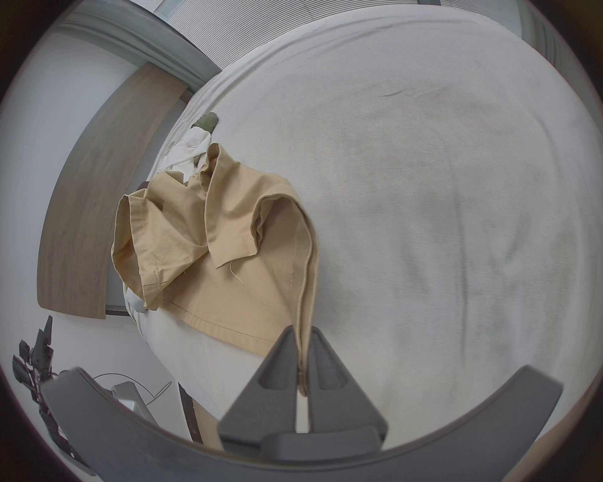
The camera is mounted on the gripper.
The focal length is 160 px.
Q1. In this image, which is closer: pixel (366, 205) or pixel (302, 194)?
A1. Pixel (366, 205).

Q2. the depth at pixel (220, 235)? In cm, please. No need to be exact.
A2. Depth: 15 cm.

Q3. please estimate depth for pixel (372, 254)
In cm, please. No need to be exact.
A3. Depth: 12 cm.

